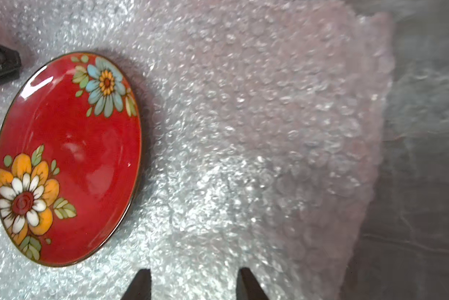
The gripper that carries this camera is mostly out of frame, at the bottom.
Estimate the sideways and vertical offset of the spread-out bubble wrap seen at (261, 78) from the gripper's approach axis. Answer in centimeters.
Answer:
4.6cm to the right / 5.1cm up.
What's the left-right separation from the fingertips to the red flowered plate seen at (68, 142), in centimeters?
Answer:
10.8cm to the left.
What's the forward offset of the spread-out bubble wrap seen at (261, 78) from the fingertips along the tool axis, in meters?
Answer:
0.103m.
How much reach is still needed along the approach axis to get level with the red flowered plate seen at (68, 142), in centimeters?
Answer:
13.1cm.
